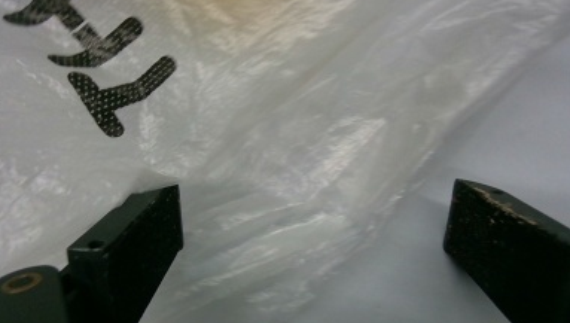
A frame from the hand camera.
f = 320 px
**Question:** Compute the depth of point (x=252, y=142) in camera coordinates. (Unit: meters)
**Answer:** about 0.102m

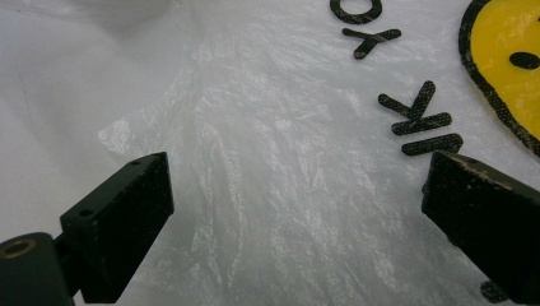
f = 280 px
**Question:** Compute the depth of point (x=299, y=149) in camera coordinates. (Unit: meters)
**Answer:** about 0.120m

